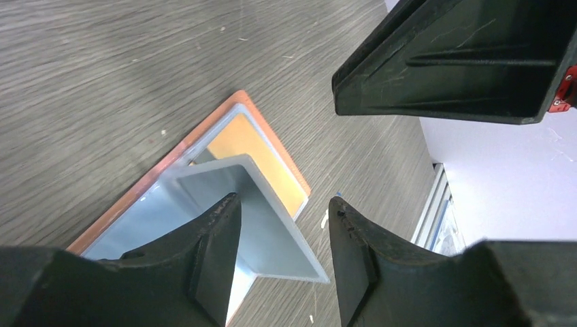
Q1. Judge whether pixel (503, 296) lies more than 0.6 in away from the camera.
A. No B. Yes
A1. B

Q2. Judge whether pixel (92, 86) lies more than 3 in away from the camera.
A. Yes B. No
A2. A

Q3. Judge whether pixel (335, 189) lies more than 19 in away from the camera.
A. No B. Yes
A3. A

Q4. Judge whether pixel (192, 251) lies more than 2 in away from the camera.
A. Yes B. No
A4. A

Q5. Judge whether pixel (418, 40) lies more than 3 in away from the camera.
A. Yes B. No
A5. A

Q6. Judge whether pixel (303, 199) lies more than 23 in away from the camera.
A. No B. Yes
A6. A

